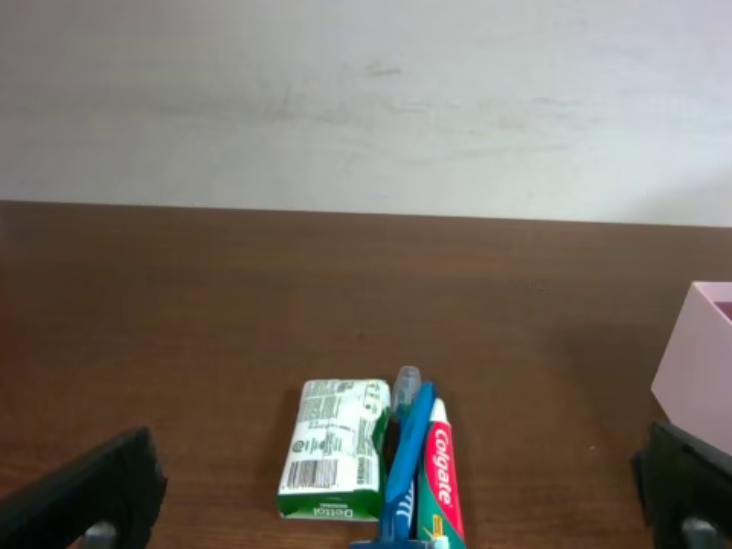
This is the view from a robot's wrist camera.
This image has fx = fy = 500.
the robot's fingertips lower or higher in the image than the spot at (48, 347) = lower
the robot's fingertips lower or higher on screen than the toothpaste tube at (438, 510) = higher
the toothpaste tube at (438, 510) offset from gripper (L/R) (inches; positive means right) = 0.7
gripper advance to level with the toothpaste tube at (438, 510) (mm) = 102
